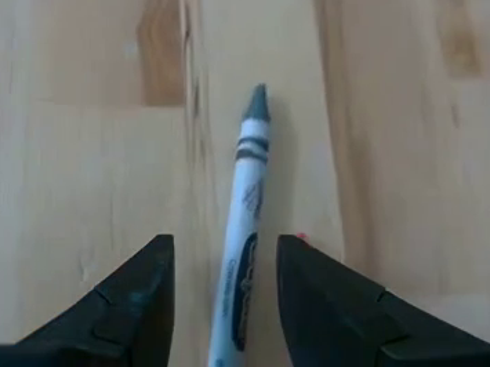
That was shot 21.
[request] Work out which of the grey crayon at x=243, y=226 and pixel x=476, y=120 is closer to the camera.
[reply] grey crayon at x=243, y=226
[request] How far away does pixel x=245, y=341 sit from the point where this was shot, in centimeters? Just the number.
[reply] 11.2
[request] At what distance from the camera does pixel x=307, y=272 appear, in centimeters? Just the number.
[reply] 8.5
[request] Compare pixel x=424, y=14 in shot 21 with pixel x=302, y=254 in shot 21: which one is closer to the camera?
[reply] pixel x=302, y=254 in shot 21
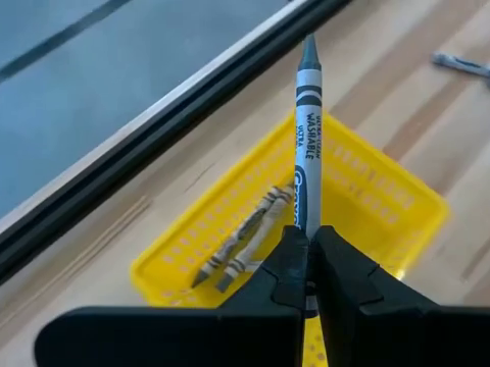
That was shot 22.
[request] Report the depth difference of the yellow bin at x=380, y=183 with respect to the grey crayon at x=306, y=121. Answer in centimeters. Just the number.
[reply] 10.4
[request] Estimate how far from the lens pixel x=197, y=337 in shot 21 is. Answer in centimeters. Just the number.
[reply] 11.5
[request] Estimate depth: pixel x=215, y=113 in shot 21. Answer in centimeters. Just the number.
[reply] 13.1
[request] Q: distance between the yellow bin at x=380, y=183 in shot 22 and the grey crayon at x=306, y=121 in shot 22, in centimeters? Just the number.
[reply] 12.6
